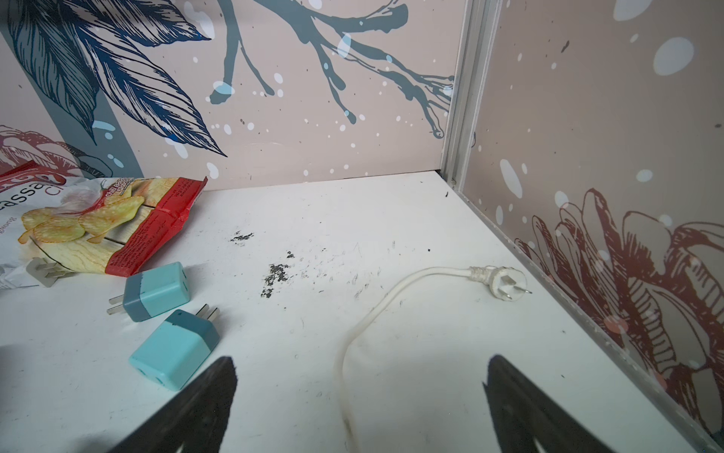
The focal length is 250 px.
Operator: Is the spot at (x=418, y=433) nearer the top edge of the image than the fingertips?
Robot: No.
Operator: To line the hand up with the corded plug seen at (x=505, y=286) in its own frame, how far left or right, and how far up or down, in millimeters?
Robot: It's 146 millimeters right and 78 millimeters down.
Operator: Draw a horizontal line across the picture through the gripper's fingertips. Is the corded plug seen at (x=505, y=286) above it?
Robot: Yes.
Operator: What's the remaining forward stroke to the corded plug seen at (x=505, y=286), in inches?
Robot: The corded plug seen at (x=505, y=286): 5.3 inches.
